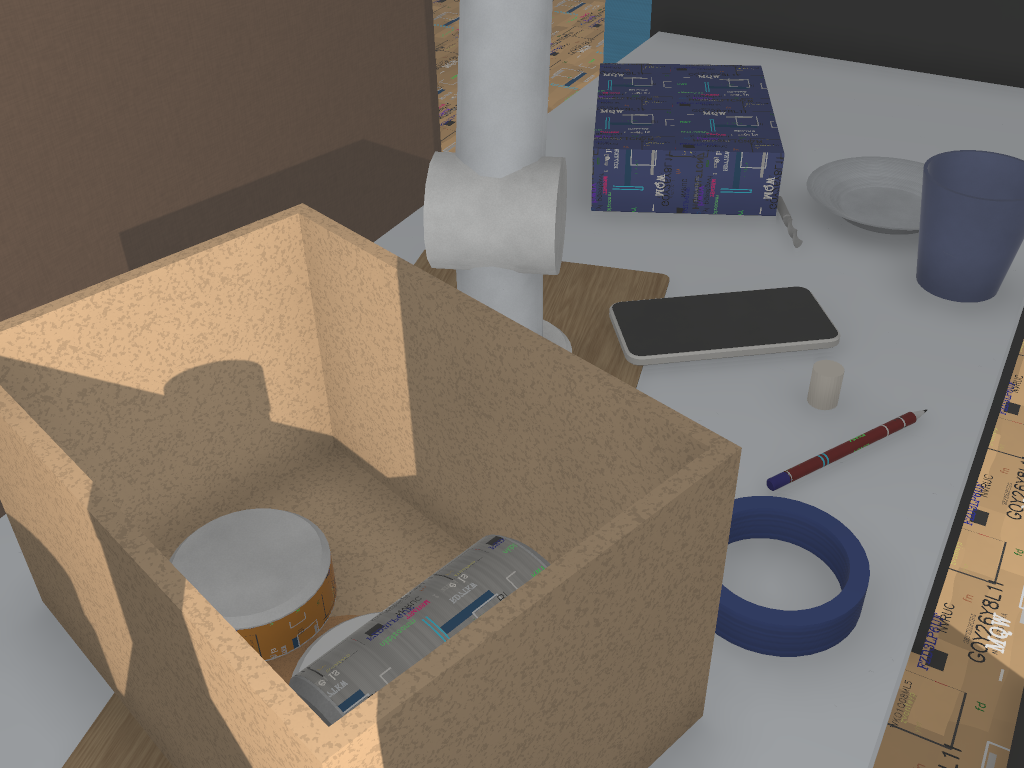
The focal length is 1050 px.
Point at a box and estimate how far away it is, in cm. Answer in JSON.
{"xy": [685, 140], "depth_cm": 92.1}
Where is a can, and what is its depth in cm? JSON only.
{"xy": [263, 576], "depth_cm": 53.6}
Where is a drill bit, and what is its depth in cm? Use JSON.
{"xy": [788, 222], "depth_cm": 91.0}
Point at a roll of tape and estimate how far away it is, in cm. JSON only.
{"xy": [804, 624], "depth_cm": 53.0}
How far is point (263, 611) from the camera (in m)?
0.517
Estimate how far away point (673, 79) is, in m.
1.039
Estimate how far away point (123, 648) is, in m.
0.459
